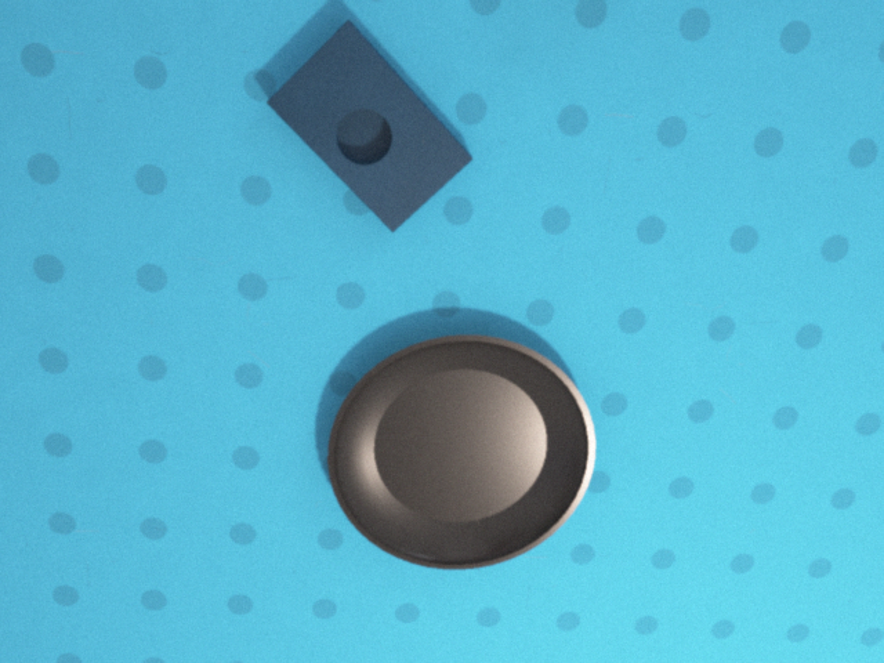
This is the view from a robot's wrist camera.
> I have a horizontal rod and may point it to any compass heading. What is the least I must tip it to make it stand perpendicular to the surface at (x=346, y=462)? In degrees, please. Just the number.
61
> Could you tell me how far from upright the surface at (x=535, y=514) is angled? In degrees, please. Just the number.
66
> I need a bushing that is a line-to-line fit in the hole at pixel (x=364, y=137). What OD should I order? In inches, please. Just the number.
0.9
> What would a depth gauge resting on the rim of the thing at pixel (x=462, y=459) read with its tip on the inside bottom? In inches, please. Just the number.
0.4
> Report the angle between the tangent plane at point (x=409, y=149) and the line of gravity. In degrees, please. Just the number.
90
